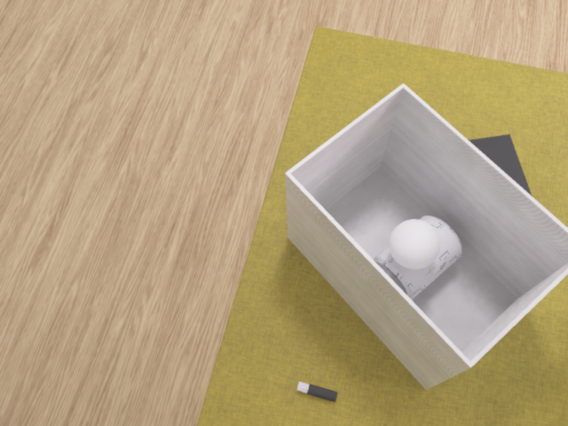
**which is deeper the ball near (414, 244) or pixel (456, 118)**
pixel (456, 118)

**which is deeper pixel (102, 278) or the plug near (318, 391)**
pixel (102, 278)

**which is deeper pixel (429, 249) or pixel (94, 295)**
pixel (94, 295)

